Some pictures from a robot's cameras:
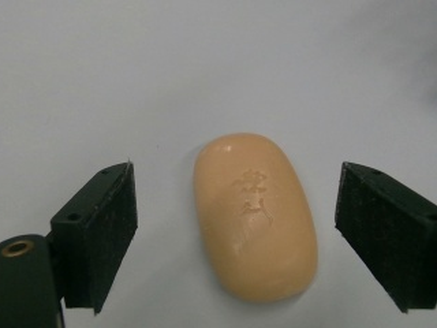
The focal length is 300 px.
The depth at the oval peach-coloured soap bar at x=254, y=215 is 142 millimetres.
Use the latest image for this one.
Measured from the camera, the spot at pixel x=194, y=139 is 191 millimetres away.
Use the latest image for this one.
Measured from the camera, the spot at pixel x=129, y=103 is 204 millimetres away.
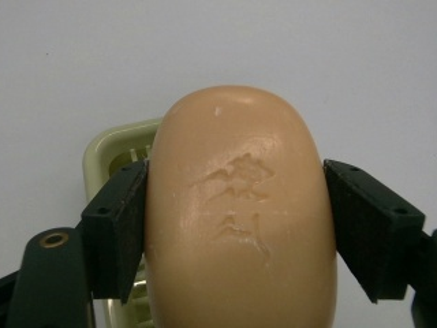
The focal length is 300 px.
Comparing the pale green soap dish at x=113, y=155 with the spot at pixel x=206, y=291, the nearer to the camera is the spot at pixel x=206, y=291.
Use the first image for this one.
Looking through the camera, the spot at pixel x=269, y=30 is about 247 millimetres away.
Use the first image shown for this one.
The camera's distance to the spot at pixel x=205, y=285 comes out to 148 millimetres.
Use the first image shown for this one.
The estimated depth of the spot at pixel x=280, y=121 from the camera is 201 millimetres.
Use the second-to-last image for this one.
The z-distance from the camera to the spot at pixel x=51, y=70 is 218 millimetres.
